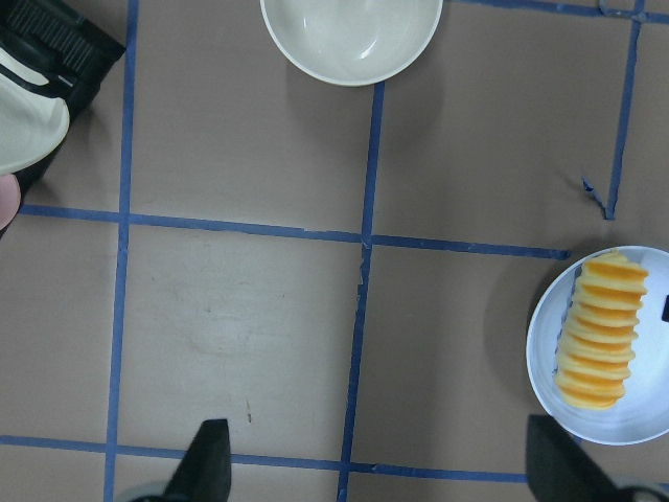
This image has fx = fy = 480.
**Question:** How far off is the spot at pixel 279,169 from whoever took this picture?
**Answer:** 0.474m

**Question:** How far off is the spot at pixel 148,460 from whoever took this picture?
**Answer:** 0.500m

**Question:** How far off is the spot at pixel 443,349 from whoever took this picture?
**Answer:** 0.496m

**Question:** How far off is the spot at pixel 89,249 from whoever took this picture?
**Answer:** 0.477m

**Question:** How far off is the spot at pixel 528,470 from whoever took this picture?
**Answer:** 0.145m

